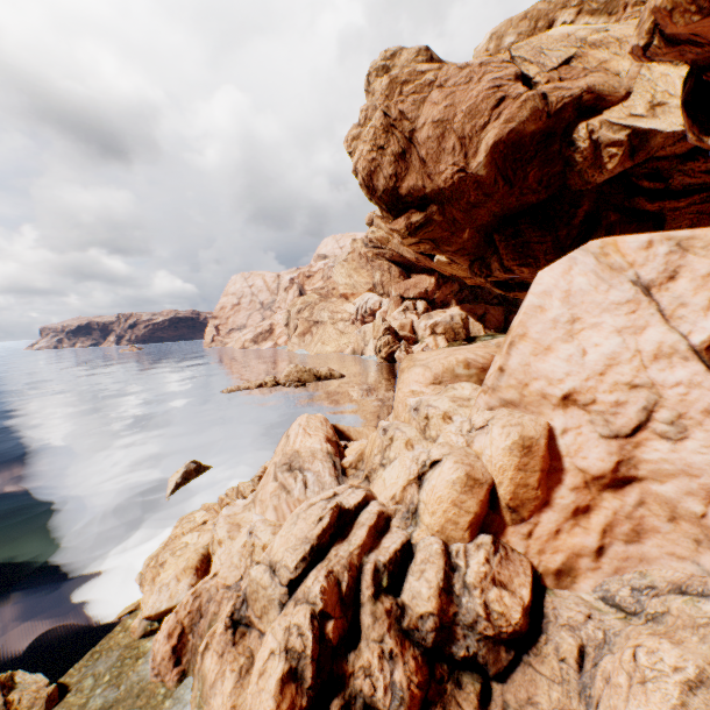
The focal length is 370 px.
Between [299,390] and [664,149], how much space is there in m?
41.5

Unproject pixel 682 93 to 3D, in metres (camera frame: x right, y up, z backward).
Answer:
(12.12, 9.66, -13.81)

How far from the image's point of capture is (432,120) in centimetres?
3353

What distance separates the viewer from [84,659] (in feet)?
35.6

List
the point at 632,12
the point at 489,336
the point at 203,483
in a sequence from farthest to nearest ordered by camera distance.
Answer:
the point at 489,336 → the point at 632,12 → the point at 203,483

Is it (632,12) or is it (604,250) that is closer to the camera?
(604,250)

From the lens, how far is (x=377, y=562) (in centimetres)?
781

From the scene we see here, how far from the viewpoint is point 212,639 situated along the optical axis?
8.40 m

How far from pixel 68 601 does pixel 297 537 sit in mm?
11467

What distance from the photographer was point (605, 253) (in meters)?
8.74

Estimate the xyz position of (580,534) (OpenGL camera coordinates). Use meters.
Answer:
(4.96, -3.96, -8.24)

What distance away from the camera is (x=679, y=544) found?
7.73 metres

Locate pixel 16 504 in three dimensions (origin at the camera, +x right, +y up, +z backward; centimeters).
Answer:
(-1891, -837, -2076)

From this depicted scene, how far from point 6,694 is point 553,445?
48.4 feet

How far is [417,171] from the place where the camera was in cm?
3623

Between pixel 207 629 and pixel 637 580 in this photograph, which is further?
pixel 207 629

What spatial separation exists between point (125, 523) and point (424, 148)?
3668cm

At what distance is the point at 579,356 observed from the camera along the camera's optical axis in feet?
27.7

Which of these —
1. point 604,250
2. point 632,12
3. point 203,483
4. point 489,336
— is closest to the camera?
point 604,250

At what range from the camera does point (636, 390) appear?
8084 mm

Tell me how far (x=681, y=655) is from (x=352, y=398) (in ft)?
120

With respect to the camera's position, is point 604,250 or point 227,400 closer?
point 604,250

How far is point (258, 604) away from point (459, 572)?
4.47 m
